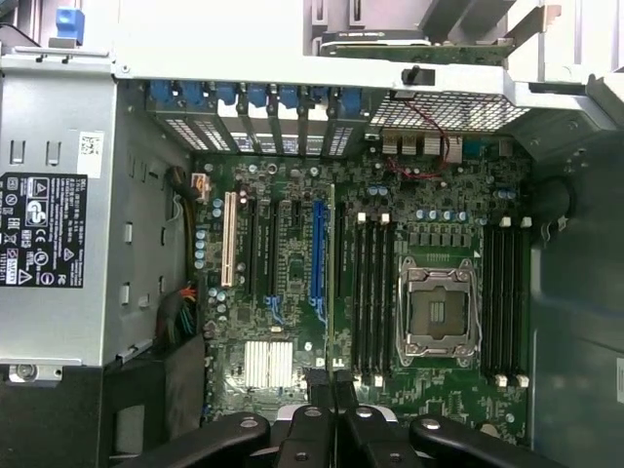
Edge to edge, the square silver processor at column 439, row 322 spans 0.075 m.
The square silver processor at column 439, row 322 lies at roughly 0.362 m from the camera.
